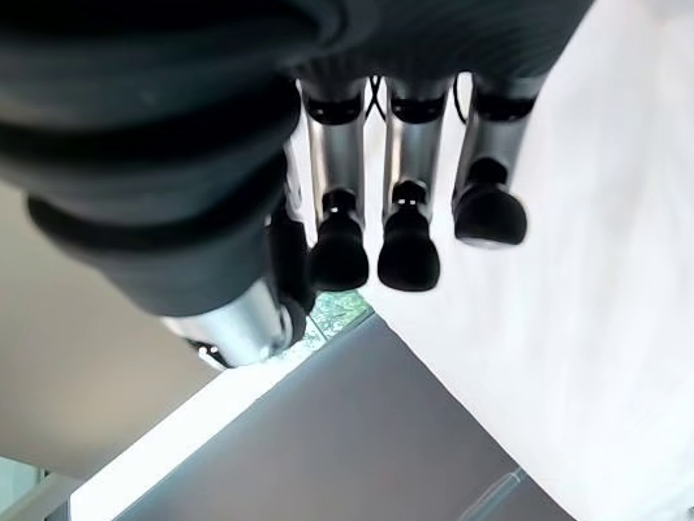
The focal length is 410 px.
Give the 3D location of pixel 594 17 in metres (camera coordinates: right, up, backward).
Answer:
(0.135, 0.133, -0.227)

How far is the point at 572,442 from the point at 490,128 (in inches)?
27.51

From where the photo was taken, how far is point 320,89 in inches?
4.19

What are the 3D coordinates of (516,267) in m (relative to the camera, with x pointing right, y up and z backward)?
(0.181, -0.008, -0.435)

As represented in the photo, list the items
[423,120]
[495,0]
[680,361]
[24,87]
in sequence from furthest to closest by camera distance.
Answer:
[680,361] → [423,120] → [495,0] → [24,87]

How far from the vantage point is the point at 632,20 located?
8.44 inches

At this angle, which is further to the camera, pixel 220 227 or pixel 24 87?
pixel 220 227

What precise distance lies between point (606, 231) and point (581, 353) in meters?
0.202

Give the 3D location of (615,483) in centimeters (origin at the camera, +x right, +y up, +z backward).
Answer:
(43.3, -36.1, -64.3)

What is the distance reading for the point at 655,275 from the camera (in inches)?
12.51

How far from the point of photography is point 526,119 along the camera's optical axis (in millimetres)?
104

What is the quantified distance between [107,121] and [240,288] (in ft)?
0.121

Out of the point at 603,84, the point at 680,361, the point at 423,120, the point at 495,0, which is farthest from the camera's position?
the point at 680,361

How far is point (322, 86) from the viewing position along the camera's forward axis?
0.344ft

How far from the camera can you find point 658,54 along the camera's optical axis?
0.714 ft

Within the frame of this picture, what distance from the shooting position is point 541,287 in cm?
42.8

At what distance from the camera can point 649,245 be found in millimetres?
303

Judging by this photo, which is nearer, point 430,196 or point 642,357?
point 430,196

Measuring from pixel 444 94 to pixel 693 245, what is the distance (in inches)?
10.68

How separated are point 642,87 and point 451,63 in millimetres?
219

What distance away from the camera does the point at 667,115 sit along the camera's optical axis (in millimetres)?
234

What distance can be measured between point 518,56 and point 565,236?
0.314 meters

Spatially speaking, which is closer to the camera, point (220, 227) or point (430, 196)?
point (220, 227)
